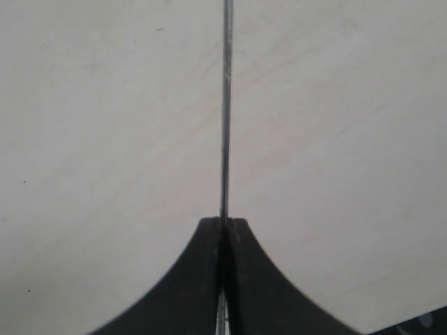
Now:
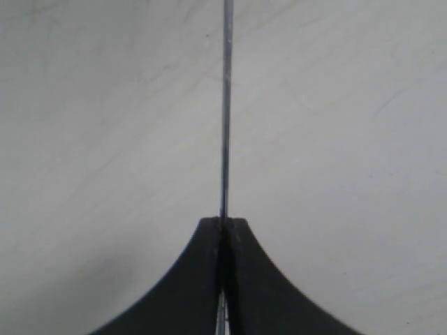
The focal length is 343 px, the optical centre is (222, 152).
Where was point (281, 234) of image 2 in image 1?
[267, 226]
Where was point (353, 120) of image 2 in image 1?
[317, 147]
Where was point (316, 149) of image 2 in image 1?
[292, 166]
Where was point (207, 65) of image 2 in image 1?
[216, 106]
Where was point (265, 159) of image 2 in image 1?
[256, 173]
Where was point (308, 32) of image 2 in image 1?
[287, 88]
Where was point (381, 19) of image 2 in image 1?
[336, 82]
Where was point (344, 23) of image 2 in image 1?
[311, 83]
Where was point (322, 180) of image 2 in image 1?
[296, 188]
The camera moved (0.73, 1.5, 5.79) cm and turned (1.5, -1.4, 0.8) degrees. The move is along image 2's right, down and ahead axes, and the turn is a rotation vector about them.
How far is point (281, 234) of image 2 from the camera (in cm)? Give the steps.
In image 1: (267, 226)
Lens distortion: small
Without the rotation = (267, 226) rotated by (-1.5, 1.4, -0.8) degrees = (277, 235)
Disparity in x = 277 - 281 = -4 px, too small to triangulate
Estimated depth ≈ 16.5 cm
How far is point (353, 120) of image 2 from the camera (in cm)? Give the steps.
In image 1: (317, 147)
Lens distortion: small
Without the rotation = (317, 147) rotated by (-1.5, 1.4, -0.8) degrees = (326, 155)
Disparity in y = 155 - 120 = 35 px
Pixels from centre = 155 - 152 = 3 px
Depth = (focal length * move down - pixels from centre * move ahead) / disparity = (343 * 1.5 - 3 * 5.79) / 35 = (514.5 - 17.37) / 35 = 497.13 / 35 = 14.2 cm
